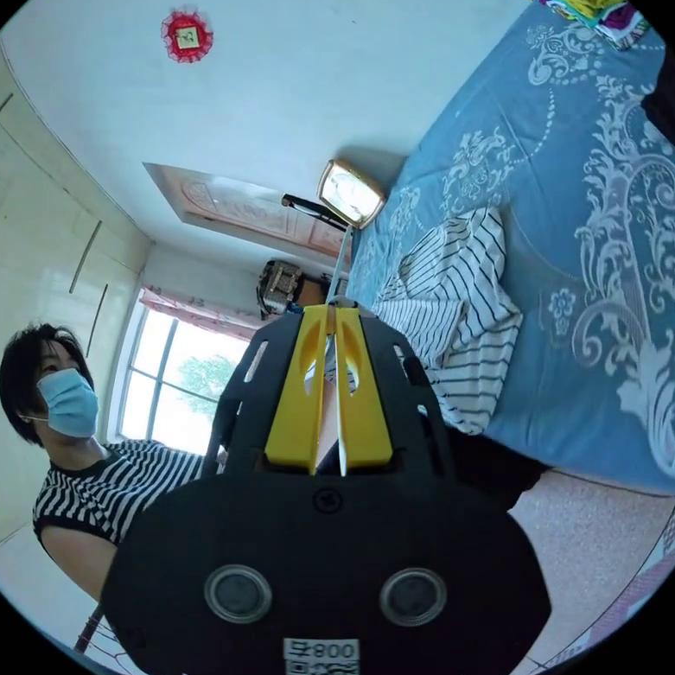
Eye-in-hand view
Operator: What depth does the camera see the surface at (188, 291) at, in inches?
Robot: 149.9
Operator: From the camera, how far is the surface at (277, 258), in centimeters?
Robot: 326.6
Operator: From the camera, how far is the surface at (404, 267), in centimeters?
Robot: 83.6
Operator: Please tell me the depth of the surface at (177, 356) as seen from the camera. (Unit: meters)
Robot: 4.020
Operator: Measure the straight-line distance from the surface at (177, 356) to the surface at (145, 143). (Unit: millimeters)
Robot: 3773
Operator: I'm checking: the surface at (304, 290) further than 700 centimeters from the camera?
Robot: nope
